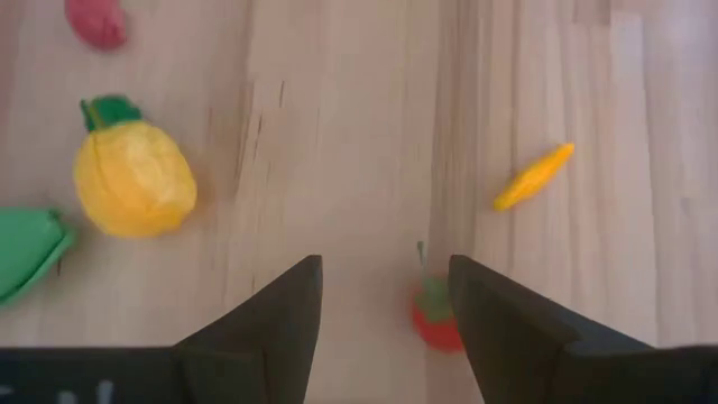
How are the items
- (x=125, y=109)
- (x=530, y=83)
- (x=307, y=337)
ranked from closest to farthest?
(x=307, y=337) < (x=125, y=109) < (x=530, y=83)

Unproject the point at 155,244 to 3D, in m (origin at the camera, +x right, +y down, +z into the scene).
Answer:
(-0.108, 0.021, 0.194)

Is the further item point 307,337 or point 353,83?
point 353,83

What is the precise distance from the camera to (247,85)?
0.21 meters

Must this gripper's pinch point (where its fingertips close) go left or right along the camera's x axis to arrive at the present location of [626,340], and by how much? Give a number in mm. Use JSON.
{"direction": "right", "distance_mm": 36}

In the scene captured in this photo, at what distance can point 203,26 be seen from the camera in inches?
8.32

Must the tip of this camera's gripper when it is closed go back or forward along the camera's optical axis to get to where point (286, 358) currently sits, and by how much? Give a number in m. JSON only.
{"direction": "back", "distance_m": 0.041}

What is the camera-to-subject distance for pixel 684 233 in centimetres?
22.8

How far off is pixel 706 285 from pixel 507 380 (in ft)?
0.79

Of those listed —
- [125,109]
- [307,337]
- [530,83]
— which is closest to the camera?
[307,337]

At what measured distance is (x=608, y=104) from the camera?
232mm

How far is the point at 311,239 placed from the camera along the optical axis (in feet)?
0.67

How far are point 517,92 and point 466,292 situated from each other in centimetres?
17.8

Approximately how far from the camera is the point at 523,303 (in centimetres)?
7.4

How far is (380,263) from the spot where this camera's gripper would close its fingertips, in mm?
98

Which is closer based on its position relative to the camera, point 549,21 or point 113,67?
point 113,67

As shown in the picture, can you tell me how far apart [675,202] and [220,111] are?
28.7 cm

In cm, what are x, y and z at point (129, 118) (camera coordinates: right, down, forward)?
(-11.2, -4.2, 17.8)

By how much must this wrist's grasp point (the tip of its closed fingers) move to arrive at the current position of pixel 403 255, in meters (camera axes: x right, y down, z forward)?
(0.016, 0.011, 0.098)

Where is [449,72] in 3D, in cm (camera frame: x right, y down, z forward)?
(5.7, -8.1, 22.4)

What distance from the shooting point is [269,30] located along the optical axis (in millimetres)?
215

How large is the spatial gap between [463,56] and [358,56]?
0.217 ft

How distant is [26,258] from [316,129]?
15.1 centimetres

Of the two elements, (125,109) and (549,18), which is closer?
(125,109)

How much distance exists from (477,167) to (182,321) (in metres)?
0.19

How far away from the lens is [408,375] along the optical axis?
0.20 meters

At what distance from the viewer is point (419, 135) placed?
217mm
